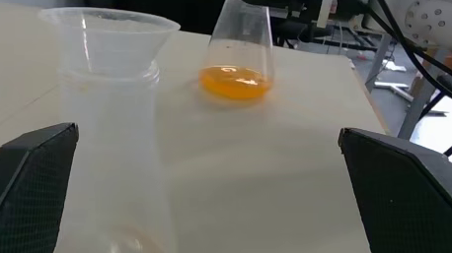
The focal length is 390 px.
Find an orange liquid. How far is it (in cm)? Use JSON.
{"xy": [234, 83], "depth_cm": 43.1}
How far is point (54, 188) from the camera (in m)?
0.084
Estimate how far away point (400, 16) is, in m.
0.360
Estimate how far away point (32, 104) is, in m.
0.404
